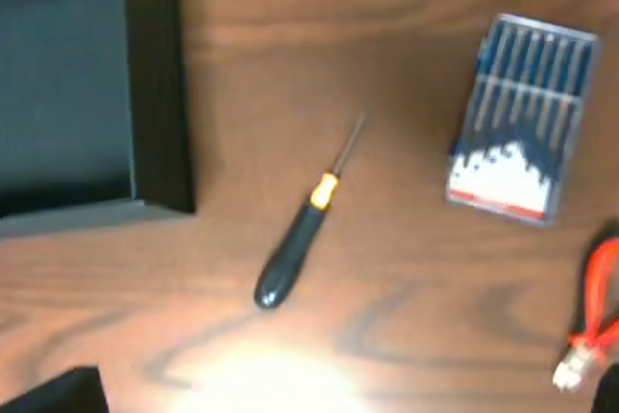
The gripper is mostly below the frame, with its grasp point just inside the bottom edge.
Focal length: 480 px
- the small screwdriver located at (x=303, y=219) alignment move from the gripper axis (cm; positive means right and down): -2, 5
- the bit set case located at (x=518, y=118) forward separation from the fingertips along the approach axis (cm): 25
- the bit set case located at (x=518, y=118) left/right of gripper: right
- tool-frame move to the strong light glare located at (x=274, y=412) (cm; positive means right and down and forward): -4, 17, 17
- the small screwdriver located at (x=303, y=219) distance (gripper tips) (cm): 23
